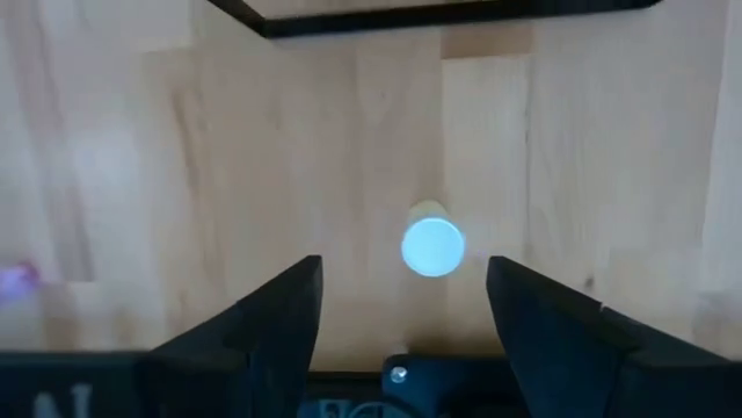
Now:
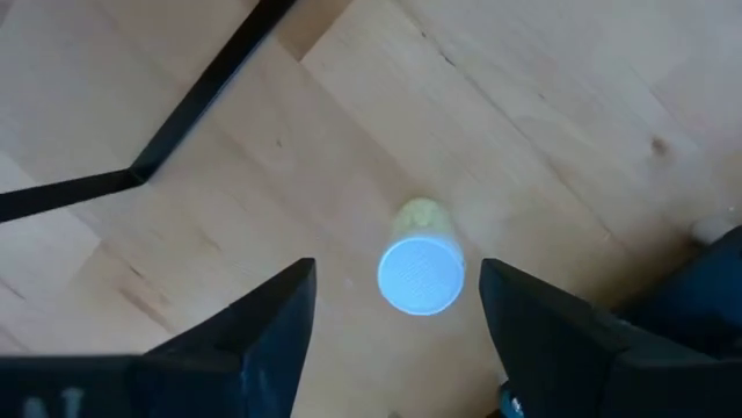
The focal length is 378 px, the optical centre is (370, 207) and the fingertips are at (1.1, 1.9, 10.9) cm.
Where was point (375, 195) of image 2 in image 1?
[412, 181]
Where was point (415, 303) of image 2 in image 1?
[419, 261]
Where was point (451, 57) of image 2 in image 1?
[530, 138]
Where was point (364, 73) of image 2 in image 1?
[473, 103]
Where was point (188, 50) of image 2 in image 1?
out of view
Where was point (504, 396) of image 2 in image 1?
[388, 364]
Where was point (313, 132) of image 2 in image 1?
[411, 110]
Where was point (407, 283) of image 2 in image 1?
[422, 247]
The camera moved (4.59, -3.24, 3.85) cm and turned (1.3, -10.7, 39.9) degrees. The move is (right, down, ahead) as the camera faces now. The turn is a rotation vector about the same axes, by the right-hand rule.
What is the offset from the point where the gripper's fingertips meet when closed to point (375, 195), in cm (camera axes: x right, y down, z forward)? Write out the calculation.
In image 1: (412, 181)
Lens distortion: small
Without the rotation = (412, 181) rotated by (-1.3, 10.7, -39.9) degrees = (455, 143)
Parallax in x = 455 - 375 = 80 px
Pixels from centre = 455 - 370 = 85 px
Depth = (focal length * move right - pixels from centre * move ahead) / parallax = (378 * 4.59 - 85 * 3.85) / 80 = (1735.02 - 327.25) / 80 = 1407.77 / 80 = 17.6 cm
Right of the camera = (x - centre x) * depth / focal length = (375 - 370) * 17.6 / 378 = 0.2 cm
Down from the camera = (y - centre y) * depth / focal length = (195 - 207) * 17.6 / 378 = -0.6 cm
From the fingertips = (right, down, depth) - fingertips = (0.2, -0.6, 17.6) - (1.1, 1.9, 10.9) = (-0.9, -2.5, 6.7) cm
Is that point where the fingertips would close? no
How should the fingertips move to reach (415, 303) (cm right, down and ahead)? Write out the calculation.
In image 1: (419, 261)
Lens distortion: small
Without the rotation = (419, 261) rotated by (-1.3, 10.7, -39.9) degrees = (516, 201)
Parallax in y = 201 - 303 = -102 px
Pixels from centre = 201 - 207 = -6 px
Depth = (focal length * move down - pixels from centre * move ahead) / parallax = (378 * (-3.24) - (-6) * 3.85) / (-102) = (-1224.72 - (-23.1)) / (-102) = -1201.62 / (-102) = 11.8 cm
Right of the camera = (x - centre x) * depth / focal length = (415 - 370) * 11.8 / 378 = 1.4 cm
Down from the camera = (y - centre y) * depth / focal length = (303 - 207) * 11.8 / 378 = 3.0 cm
From the fingertips = (right, down, depth) - fingertips = (1.4, 3.0, 11.8) - (1.1, 1.9, 10.9) = (0.3, 1.1, 0.9) cm
Is that point where the fingertips would close? maybe
